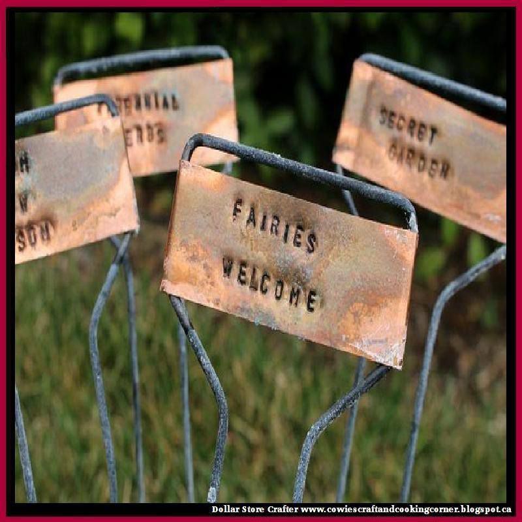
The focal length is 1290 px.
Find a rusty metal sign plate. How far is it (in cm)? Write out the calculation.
Position in the image: (290, 265)
Opposite edges: (171, 216), (406, 310)
Size in the image = sqrt((406 - 171)^2 + (310 - 216)^2) = 253 px
Physical size ≈ 8.7 cm
Distance from the camera = focal length * physical size / size in the image = 1290 * 8.7 / 253 = 44.4 cm
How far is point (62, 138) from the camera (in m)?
0.484
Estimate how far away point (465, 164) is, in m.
0.516
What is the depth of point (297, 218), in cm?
44.0
